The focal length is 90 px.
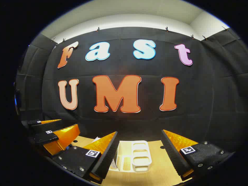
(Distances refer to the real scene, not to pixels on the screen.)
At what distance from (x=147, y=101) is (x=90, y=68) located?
535 millimetres

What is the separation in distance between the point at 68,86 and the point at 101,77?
346 mm

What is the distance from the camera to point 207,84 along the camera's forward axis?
51.6 centimetres

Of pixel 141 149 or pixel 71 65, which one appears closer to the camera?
pixel 141 149

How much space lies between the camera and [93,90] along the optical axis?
0.62m

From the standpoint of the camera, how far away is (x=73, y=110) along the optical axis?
65.4cm

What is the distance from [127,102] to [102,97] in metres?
0.19

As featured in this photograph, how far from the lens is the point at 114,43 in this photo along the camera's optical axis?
630 millimetres

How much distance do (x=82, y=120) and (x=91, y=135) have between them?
0.660 ft

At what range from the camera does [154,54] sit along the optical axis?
1.914 ft

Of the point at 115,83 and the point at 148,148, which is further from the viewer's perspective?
the point at 115,83

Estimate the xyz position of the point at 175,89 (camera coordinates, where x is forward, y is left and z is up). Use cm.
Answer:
(56.2, -39.9, 3.1)

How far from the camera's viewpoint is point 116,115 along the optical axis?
61.8 cm

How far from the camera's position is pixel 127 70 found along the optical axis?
1.949 feet

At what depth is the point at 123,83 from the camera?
583 millimetres

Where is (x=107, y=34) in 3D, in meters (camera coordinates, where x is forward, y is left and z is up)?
(0.650, 0.205, 0.691)
